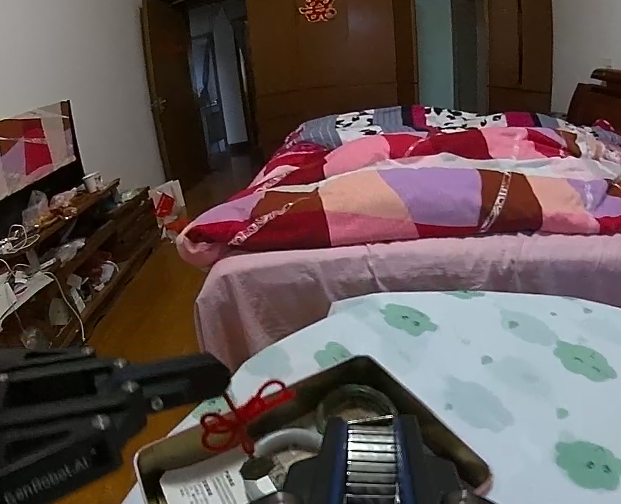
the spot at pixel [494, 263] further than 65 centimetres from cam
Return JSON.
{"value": true}
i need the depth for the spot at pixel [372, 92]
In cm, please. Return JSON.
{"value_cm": 305.8}
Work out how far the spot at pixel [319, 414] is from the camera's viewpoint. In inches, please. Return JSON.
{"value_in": 10.9}
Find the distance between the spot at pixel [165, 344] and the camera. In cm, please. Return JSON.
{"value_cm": 144.6}
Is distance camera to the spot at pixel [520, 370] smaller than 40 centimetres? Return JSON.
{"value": true}
